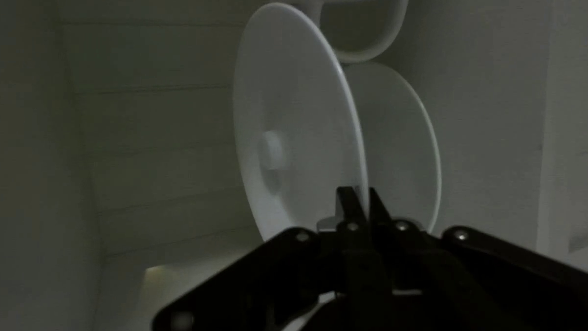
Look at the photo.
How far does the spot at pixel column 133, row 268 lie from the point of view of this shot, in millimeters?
Depth: 352 millimeters.

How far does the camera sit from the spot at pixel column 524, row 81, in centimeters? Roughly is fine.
Looks like 20 centimeters.

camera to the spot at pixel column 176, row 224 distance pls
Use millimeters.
Its depth is about 412 millimeters.

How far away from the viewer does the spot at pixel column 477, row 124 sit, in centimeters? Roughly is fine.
Estimated at 23 centimeters.

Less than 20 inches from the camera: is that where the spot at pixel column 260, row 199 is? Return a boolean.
true

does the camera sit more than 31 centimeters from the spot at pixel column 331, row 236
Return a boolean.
false

